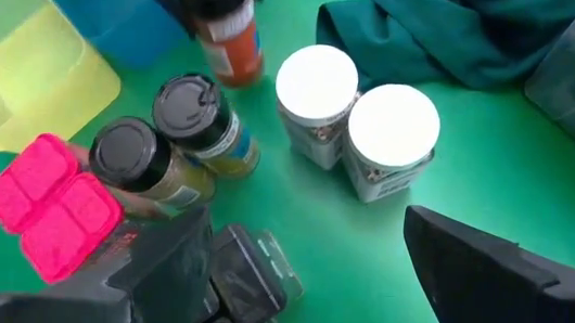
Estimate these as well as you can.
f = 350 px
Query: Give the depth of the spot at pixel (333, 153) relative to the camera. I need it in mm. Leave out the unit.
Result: 250
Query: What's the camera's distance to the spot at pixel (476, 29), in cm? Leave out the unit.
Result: 27.2
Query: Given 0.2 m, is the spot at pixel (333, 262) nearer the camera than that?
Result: no
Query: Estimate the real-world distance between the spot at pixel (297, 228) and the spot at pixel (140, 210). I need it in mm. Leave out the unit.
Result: 121
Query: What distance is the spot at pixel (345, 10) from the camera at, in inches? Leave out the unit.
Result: 11.6
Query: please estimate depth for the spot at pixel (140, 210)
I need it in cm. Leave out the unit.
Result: 25.7
